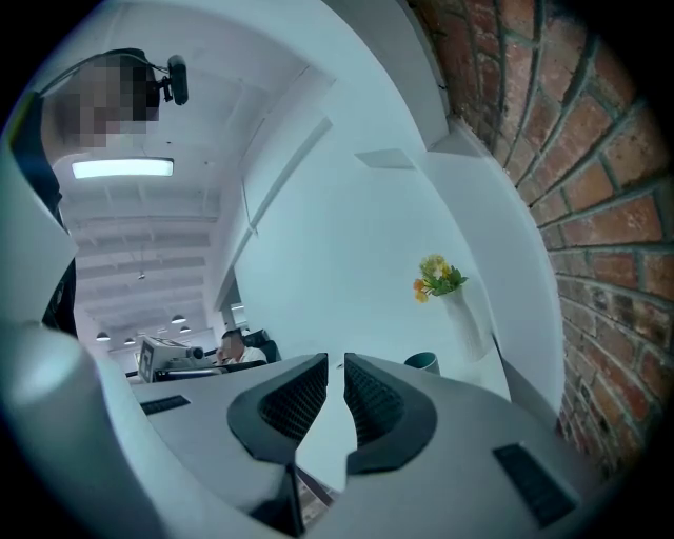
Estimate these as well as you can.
the spot at pixel [421, 334] depth	55.0 cm.
depth order the spot at pixel [410, 185] vs the spot at pixel [364, 274] - farther	The spot at pixel [364, 274].
Euclidean the spot at pixel [290, 170]–the spot at pixel [410, 185]	93.1 cm.
the spot at pixel [290, 170] camera distance	106.2 cm.
closer one (the spot at pixel [249, 233], the spot at pixel [303, 199])	The spot at pixel [303, 199].
dist the spot at pixel [303, 199] to the spot at pixel [421, 334]	99.9 cm.
